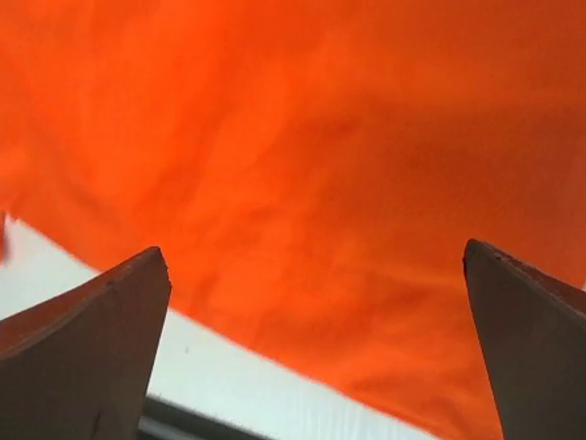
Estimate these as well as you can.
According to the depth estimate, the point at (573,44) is 17 cm from the camera.
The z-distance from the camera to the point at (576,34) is 17 cm.
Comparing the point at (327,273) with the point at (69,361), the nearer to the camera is the point at (69,361).
